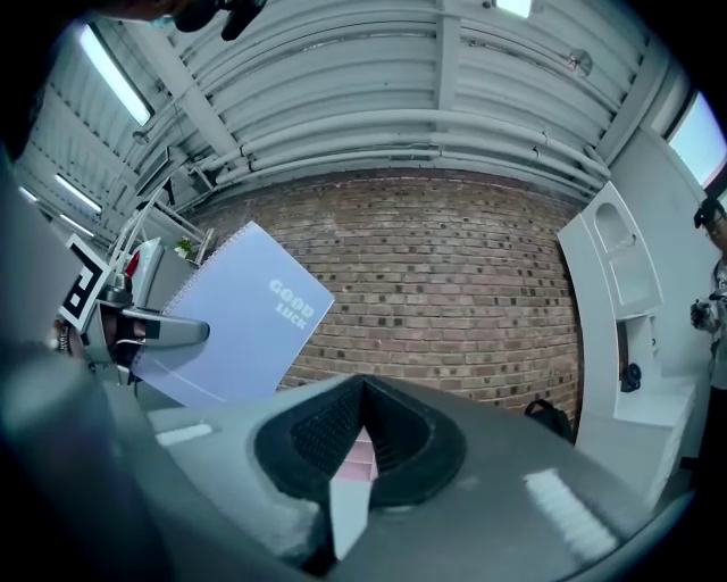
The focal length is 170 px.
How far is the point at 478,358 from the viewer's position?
0.71 m

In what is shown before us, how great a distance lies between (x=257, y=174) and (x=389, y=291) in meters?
1.47

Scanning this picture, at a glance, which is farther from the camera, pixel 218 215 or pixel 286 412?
pixel 218 215

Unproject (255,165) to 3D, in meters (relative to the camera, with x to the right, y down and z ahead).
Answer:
(-0.891, -1.050, 1.093)

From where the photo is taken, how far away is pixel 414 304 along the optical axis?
0.84m

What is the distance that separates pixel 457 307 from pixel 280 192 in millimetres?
1589

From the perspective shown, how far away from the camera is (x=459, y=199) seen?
100.7cm

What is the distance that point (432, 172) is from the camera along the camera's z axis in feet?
3.69

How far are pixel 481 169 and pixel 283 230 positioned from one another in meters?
1.65

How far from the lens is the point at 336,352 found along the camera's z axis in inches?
32.32

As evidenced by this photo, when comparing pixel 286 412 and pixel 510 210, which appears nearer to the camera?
pixel 286 412

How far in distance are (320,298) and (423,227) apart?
0.91 metres

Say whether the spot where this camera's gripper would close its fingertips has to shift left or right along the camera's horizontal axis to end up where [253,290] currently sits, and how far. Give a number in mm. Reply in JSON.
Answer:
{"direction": "left", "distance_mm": 143}

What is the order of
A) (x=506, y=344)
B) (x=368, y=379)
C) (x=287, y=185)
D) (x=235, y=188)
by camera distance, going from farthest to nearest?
1. (x=235, y=188)
2. (x=287, y=185)
3. (x=506, y=344)
4. (x=368, y=379)

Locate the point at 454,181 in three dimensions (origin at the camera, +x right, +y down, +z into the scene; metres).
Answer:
(0.692, -0.832, 1.068)

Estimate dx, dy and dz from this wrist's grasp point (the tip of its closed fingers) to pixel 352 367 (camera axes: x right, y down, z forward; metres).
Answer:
(-0.041, 0.312, 0.683)

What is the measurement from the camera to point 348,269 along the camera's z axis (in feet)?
3.12

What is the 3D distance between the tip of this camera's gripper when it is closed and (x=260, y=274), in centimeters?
19.5

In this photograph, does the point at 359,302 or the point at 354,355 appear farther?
the point at 359,302

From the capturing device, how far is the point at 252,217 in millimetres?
1236

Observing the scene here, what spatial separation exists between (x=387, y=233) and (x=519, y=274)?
32.61 inches

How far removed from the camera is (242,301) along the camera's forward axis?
20.4cm

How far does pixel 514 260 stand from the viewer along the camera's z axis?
82.6cm

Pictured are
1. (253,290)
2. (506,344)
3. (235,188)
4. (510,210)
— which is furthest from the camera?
(235,188)

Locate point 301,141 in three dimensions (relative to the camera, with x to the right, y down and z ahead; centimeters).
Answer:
(-46.1, -113.6, 100.9)

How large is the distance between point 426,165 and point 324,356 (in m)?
1.56

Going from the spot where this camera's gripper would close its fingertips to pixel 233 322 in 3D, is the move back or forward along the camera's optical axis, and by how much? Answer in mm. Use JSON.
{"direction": "forward", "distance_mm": 89}
